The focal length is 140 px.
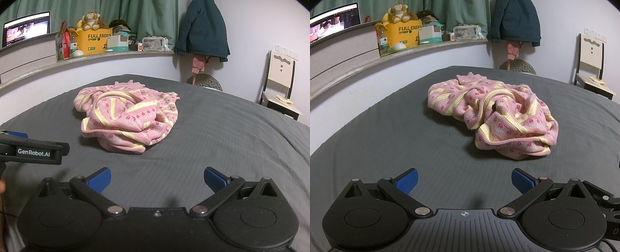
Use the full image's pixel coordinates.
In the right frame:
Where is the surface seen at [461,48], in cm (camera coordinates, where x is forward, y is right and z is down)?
(87.6, -1.9, -59.7)

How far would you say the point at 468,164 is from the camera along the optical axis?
235 millimetres

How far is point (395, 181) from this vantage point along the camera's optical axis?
94 millimetres

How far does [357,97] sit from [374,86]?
0.076 metres

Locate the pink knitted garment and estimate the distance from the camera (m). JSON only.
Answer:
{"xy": [496, 114], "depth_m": 0.218}

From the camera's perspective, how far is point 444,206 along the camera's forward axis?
7.00 inches

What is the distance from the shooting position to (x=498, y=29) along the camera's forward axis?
1056 millimetres

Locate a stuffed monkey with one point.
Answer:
(398, 12)

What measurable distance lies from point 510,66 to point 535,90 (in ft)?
4.130

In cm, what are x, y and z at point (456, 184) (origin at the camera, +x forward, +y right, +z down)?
(20.5, -1.1, 7.1)

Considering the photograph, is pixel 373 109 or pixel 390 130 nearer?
pixel 390 130

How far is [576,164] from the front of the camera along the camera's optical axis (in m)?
0.211

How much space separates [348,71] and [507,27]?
129.2 cm

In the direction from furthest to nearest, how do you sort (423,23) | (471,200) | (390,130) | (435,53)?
(423,23), (435,53), (390,130), (471,200)

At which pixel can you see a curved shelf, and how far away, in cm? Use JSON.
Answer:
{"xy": [430, 45], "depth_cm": 58.5}

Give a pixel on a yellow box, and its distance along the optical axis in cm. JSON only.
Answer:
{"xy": [402, 34], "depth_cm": 75.6}

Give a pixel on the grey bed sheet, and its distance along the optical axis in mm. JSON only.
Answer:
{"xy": [387, 139], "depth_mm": 288}

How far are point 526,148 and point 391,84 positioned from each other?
0.516 m

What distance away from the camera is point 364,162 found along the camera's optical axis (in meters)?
0.235

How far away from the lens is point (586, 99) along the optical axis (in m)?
0.433

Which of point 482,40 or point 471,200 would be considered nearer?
point 471,200

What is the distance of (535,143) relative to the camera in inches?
8.31
